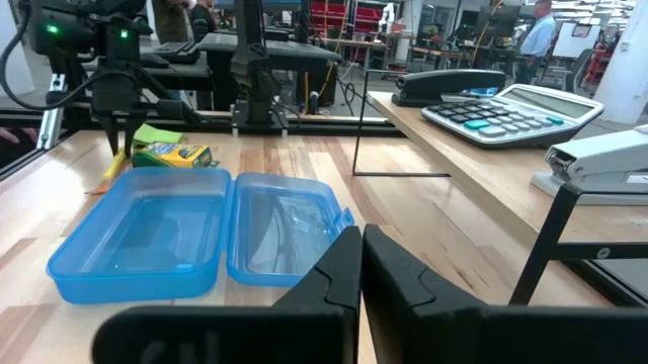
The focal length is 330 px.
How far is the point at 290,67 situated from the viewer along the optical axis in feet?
3.673

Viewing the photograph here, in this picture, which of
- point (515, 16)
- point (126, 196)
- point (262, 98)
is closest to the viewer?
point (126, 196)

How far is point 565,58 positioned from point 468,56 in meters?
1.453

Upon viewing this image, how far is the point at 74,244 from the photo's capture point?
316mm

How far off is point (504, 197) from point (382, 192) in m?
0.321

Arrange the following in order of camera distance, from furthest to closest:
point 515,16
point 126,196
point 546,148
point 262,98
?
point 515,16 → point 262,98 → point 126,196 → point 546,148

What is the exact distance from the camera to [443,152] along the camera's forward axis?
298mm

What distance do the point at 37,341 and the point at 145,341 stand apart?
0.307 meters

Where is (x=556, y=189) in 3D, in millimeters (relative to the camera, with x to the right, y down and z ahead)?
(157, 4, 223)

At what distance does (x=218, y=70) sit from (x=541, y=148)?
3.262 feet

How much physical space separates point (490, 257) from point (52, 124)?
0.740 meters

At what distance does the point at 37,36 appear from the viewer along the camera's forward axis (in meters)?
0.427

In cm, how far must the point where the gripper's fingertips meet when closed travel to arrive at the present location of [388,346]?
4.1

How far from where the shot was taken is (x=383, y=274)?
0.074 meters

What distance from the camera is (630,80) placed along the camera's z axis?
4.272m

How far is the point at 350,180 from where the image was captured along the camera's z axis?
1.884 feet

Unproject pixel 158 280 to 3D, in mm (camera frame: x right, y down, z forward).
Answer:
(-151, 86, 289)

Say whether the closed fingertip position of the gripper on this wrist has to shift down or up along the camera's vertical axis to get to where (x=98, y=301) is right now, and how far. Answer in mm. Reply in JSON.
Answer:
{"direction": "down", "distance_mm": 85}

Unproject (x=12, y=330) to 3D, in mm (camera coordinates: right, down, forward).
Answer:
(-244, 113, 252)

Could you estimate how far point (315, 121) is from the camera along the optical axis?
82.8 cm

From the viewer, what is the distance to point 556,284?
36.8cm

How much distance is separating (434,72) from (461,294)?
0.449m

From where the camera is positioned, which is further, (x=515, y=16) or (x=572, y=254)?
(x=515, y=16)

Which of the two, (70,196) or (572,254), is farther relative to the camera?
(70,196)

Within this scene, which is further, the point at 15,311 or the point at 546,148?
the point at 546,148

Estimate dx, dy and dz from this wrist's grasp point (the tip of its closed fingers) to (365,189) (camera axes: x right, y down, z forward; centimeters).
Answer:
(5.1, -0.8, 43.7)

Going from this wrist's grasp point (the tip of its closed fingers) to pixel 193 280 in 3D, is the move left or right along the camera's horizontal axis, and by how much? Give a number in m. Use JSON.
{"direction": "left", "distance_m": 0.133}
